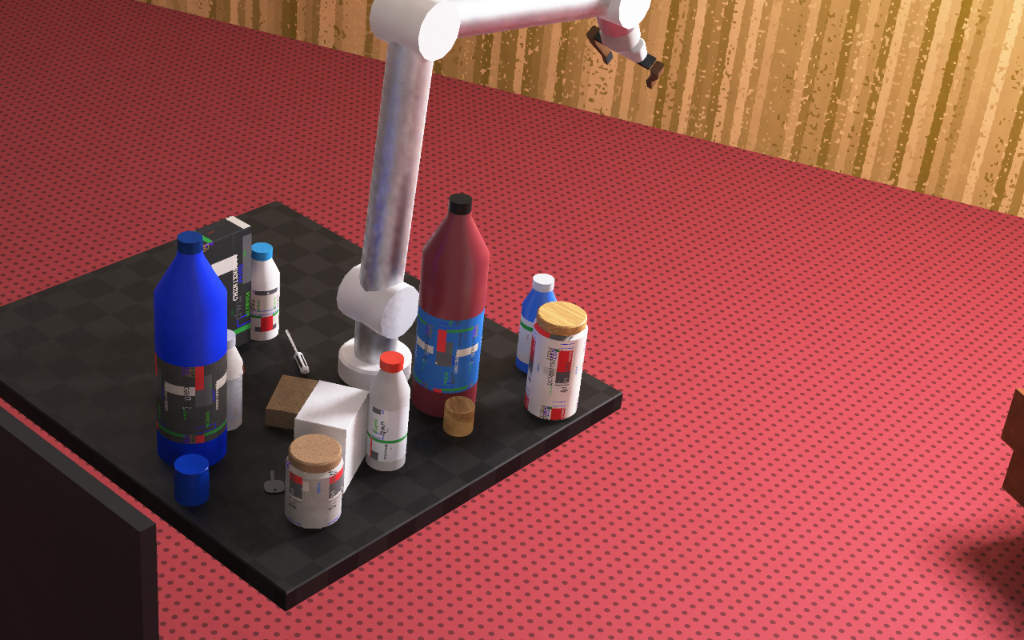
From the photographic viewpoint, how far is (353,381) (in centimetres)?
224.8

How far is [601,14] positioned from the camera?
7.410 feet

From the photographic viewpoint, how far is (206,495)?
2.015 metres

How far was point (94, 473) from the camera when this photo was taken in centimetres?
330.8

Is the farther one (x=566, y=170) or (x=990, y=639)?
(x=566, y=170)

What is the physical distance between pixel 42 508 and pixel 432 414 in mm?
607

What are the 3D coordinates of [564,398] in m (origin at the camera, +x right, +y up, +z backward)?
(0.071, -0.106, -2.213)

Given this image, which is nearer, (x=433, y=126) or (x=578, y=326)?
(x=578, y=326)

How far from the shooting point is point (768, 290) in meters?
4.194

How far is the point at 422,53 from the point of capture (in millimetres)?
2019

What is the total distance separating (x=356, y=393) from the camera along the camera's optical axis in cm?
207.4

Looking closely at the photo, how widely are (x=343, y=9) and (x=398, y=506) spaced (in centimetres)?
338.2

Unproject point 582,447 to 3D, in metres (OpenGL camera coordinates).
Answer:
(0.153, -0.275, -3.539)

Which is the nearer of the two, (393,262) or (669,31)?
(393,262)

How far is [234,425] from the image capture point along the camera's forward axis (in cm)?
214.9

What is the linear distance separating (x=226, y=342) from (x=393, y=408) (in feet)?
0.730

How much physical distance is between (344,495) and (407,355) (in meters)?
0.286

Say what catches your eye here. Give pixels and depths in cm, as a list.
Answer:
- bottle (450, 310): 213.0 cm
- key (274, 486): 205.3 cm
